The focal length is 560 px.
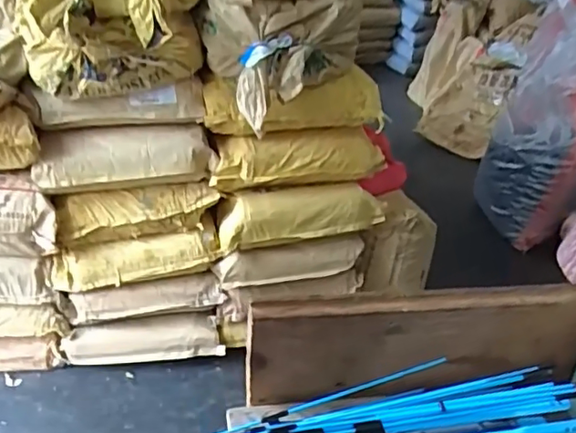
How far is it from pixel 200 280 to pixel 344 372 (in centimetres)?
100.7

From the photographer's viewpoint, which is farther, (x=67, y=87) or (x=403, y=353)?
(x=67, y=87)

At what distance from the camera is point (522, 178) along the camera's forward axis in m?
2.161

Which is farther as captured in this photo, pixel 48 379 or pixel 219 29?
pixel 48 379

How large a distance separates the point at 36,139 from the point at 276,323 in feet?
3.113

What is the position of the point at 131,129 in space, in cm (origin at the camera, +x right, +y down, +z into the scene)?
(-34.6, -18.9, 124.1)

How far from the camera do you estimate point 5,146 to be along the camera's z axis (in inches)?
45.22

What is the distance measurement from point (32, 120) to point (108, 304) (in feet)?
1.595

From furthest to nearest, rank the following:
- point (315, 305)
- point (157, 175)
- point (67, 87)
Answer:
point (157, 175), point (67, 87), point (315, 305)

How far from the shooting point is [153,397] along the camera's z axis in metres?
1.402

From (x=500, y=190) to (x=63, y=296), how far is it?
5.359 ft

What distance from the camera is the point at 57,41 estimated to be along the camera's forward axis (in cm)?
108.6

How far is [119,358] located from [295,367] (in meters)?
1.122

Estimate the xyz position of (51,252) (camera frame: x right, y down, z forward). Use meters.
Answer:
(-0.557, 0.084, 1.298)

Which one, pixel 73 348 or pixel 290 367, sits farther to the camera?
pixel 73 348

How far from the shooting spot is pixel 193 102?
1.289 metres

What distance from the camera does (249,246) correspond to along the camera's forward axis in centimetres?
141.7

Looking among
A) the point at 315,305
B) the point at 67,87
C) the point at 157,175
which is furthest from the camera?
the point at 157,175

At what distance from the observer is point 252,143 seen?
1325 mm

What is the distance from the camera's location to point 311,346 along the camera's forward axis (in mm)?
437

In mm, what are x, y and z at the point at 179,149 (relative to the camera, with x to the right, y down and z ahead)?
(-250, -150, 1286)

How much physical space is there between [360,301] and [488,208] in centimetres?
194.9

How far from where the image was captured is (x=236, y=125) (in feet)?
4.253
